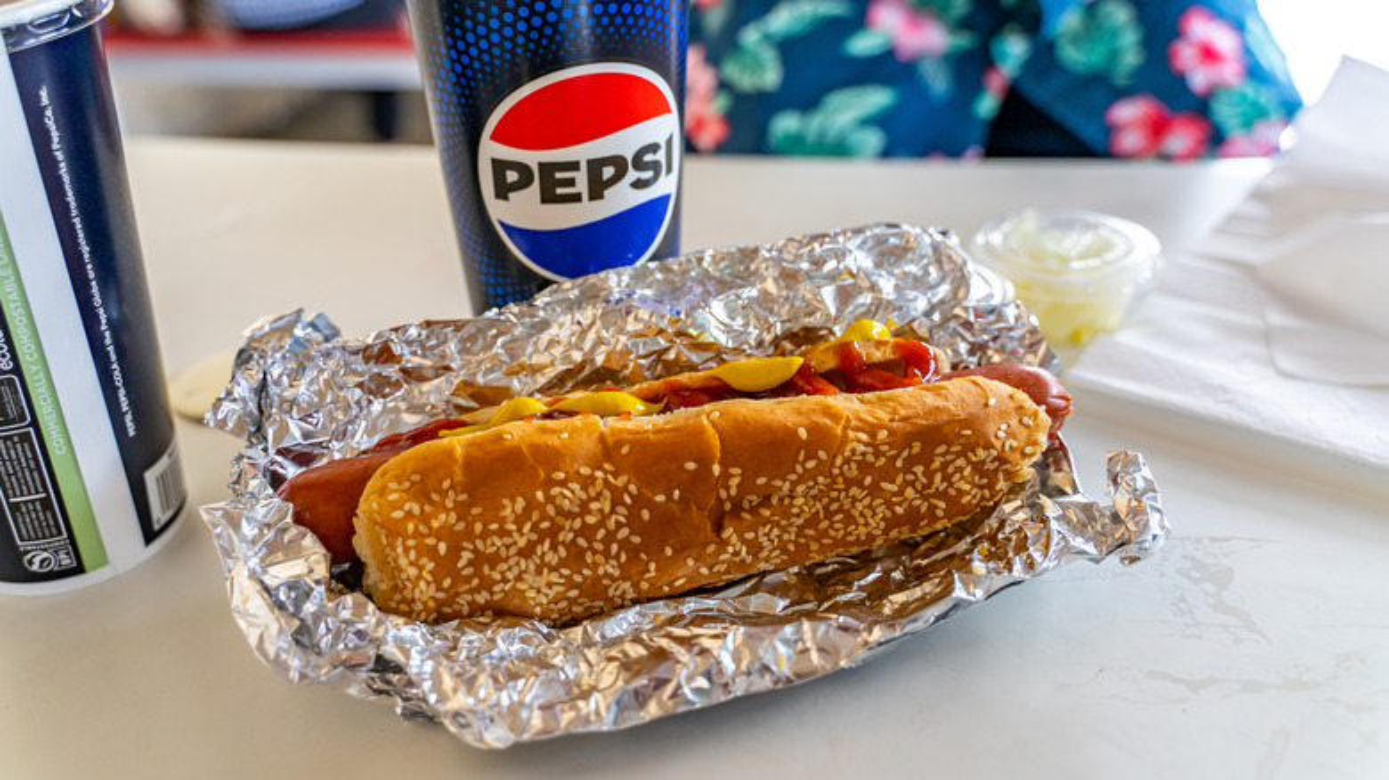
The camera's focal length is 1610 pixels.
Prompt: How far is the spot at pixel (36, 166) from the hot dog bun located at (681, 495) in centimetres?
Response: 16.5 centimetres

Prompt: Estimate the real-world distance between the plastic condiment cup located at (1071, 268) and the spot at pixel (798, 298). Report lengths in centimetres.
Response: 10.0 centimetres

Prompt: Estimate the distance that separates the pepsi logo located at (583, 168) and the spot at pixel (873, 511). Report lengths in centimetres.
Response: 11.6 centimetres

